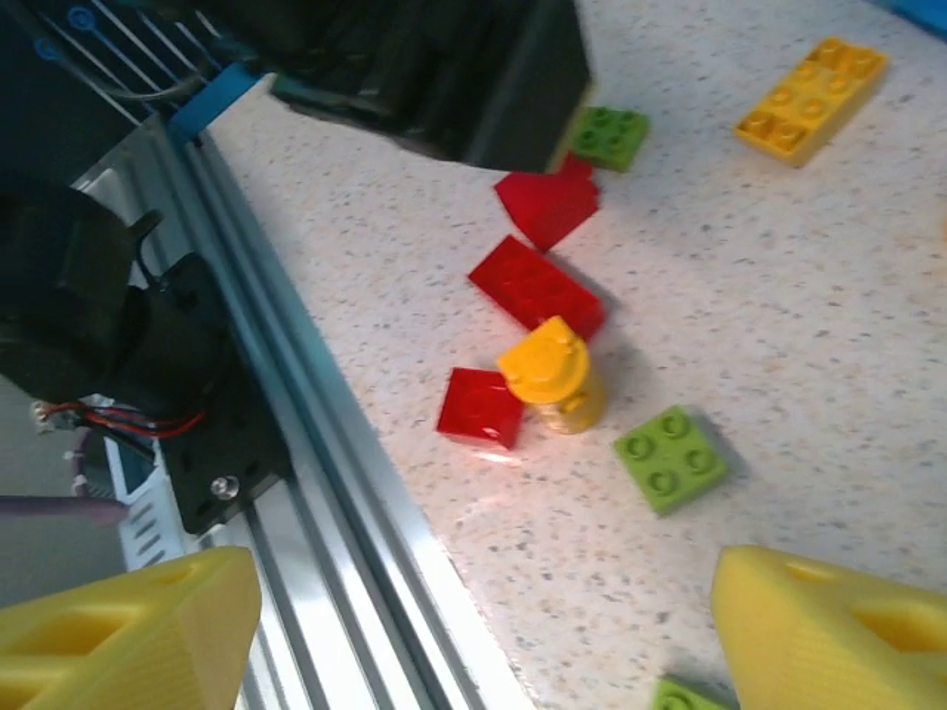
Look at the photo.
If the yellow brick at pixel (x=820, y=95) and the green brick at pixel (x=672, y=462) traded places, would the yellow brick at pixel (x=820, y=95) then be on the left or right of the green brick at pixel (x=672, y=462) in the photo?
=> left
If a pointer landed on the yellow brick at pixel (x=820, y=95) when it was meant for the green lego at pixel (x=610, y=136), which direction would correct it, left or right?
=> left
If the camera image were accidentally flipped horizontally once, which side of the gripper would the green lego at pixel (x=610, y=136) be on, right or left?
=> left
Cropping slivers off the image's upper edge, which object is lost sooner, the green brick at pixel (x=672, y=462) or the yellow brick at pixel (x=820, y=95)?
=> the yellow brick
